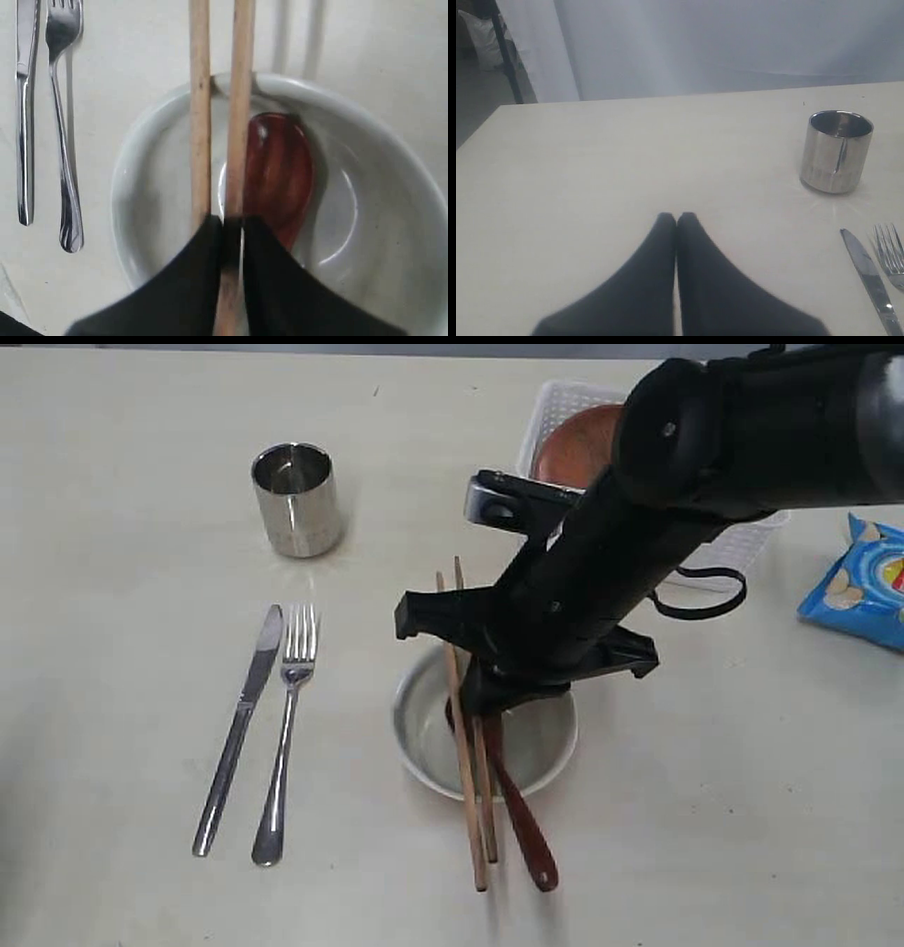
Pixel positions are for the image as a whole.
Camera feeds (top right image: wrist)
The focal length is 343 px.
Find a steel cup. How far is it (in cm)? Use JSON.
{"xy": [837, 150], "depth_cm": 37.6}
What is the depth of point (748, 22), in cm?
80.9
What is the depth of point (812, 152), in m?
0.398
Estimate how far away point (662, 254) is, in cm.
8.7
